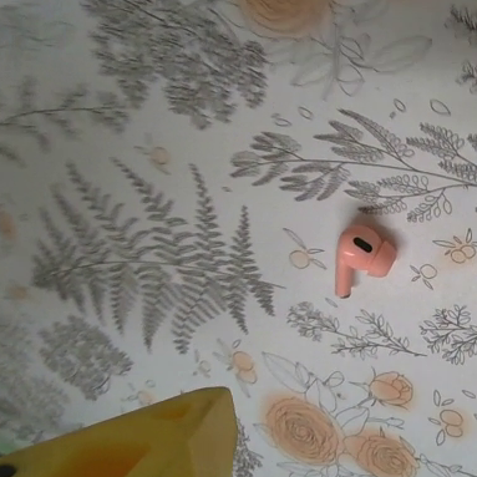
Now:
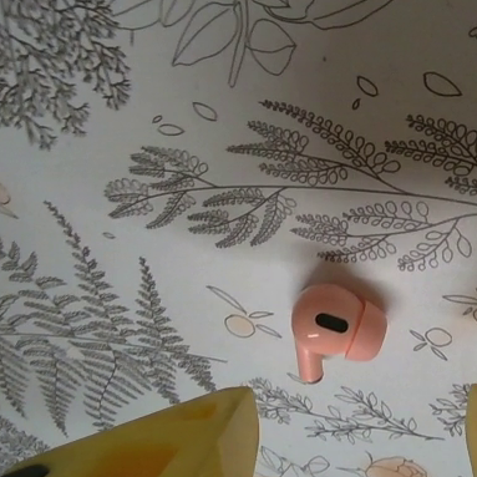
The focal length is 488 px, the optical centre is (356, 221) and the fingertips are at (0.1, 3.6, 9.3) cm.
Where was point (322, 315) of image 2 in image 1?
[357, 238]
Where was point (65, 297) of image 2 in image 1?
[183, 233]
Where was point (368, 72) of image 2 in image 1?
[400, 97]
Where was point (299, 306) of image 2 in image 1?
[344, 233]
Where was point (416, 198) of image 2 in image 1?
[421, 174]
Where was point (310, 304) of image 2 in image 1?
[350, 232]
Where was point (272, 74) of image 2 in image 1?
[347, 94]
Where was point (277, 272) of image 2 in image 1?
[330, 220]
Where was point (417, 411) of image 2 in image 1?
[410, 331]
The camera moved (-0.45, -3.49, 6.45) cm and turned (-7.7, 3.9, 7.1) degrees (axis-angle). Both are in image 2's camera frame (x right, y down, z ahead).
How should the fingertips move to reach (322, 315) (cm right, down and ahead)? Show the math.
In image 1: (357, 238)
Lens distortion: small
With the camera's turn undone = (357, 238) rotated by (7.7, -3.9, -7.1) degrees = (322, 174)
Disparity in y = 174 − 315 = -141 px
Pixels from centre = 174 − 221 = -47 px
Depth = (focal length × move down − pixels from centre × move ahead) ÷ disparity = (488 × (-3.49) − (-47) × 6.45) ÷ (-141) = (-1703.12 − (-303.15)) ÷ (-141) = -1399.97 ÷ (-141) = 9.9 cm
Right of the camera = (x − centre x) × depth ÷ focal length = (322 − 356) × 9.9 ÷ 488 = -0.7 cm
Down from the camera = (y − centre y) × depth ÷ focal length = (315 − 221) × 9.9 ÷ 488 = 1.9 cm
Offset = (right, down, depth) − fingertips = (-0.7, 1.9, 9.9) − (0.1, 3.6, 9.3) = (-0.8, -1.7, 0.6) cm
Between the fingers? maybe
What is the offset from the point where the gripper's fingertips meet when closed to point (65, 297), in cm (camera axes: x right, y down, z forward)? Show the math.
In image 1: (183, 233)
Lens distortion: small
With the camera's turn undone = (183, 233) rotated by (7.7, -3.9, -7.1) degrees = (143, 191)
Disparity in y = 191 − 297 = -106 px
Pixels from centre = 191 − 221 = -30 px
Depth = (focal length × move down − pixels from centre × move ahead) ÷ disparity = (488 × (-3.49) − (-30) × 6.45) ÷ (-106) = (-1703.12 − (-193.5)) ÷ (-106) = -1509.62 ÷ (-106) = 14.2 cm
Right of the camera = (x − centre x) × depth ÷ focal length = (65 − 356) × 14.2 ÷ 488 = -8.5 cm
Down from the camera = (y − centre y) × depth ÷ focal length = (297 − 221) × 14.2 ÷ 488 = 2.2 cm
Offset = (right, down, depth) − fingertips = (-8.5, 2.2, 14.2) − (0.1, 3.6, 9.3) = (-8.6, -1.4, 4.9) cm
Between the fingers? no
